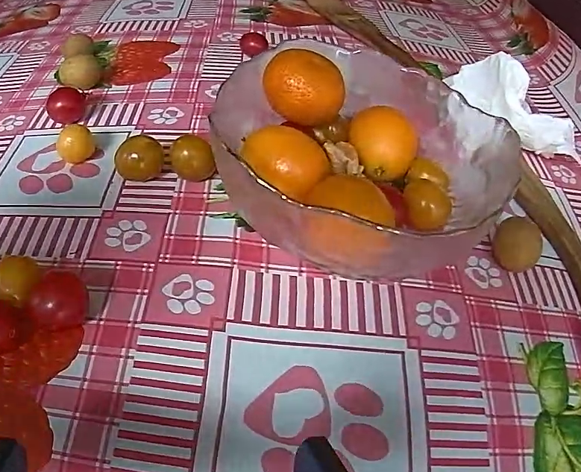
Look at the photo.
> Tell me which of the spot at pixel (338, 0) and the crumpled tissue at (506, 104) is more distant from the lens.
spot at pixel (338, 0)
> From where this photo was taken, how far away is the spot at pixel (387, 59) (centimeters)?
21.6
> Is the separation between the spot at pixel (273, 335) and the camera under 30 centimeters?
Yes
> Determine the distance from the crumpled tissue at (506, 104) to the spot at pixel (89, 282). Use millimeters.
241
